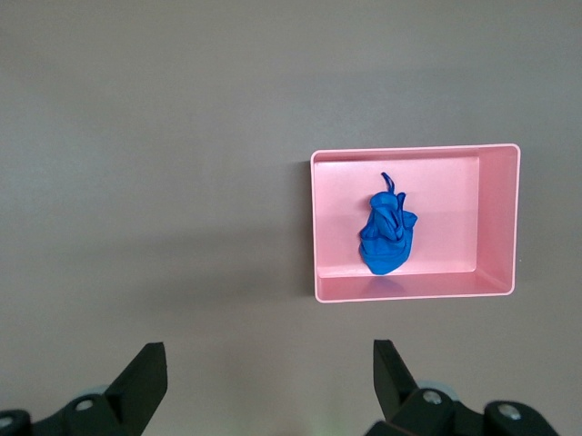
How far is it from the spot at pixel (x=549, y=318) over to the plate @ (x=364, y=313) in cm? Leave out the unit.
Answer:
Not in frame
Any wad in view? Return a boolean.
Answer:
True
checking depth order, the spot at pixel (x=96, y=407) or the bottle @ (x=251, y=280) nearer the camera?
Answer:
Not in view
